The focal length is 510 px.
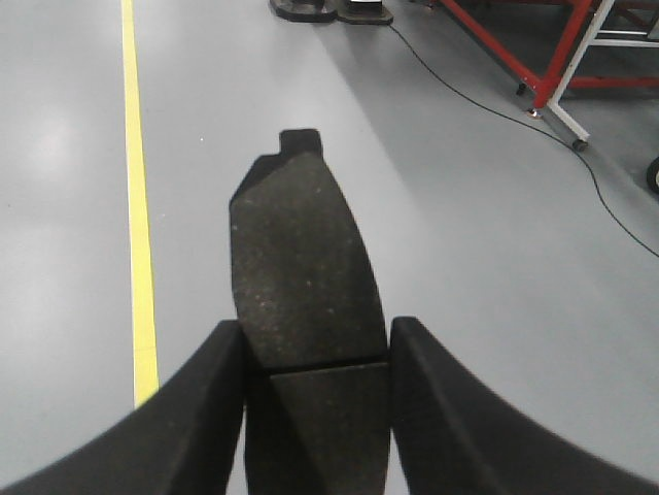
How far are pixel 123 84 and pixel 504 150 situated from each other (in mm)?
1695

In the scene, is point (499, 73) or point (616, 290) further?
point (499, 73)

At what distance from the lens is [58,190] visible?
1681mm

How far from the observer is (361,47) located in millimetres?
2842

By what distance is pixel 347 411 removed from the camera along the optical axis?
0.129 meters

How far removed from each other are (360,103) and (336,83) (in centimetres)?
20.1

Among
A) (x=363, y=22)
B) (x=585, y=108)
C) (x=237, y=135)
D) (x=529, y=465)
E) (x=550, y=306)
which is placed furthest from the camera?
(x=363, y=22)

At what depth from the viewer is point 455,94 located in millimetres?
2596

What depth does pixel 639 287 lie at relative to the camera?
1763 millimetres

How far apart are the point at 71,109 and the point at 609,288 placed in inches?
82.14

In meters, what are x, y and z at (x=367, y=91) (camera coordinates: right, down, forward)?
(0.241, -0.659, 2.489)

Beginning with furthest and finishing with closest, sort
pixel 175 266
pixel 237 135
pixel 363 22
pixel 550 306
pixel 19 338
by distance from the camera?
pixel 363 22
pixel 237 135
pixel 550 306
pixel 175 266
pixel 19 338

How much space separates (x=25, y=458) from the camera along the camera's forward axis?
1.084 metres

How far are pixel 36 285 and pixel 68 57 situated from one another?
52.06 inches

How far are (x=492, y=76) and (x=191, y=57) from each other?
5.261 ft

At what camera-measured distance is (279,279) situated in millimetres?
127

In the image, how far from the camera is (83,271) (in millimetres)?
1458

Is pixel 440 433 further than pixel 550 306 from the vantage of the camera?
No

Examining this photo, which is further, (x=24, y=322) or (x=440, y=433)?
(x=24, y=322)

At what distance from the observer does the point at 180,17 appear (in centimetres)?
277.9

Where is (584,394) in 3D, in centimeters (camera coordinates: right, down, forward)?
(73.7, 46.6, 141.7)

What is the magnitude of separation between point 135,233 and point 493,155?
5.015ft

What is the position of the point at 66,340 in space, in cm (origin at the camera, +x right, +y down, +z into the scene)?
(-63.7, 29.1, 129.5)
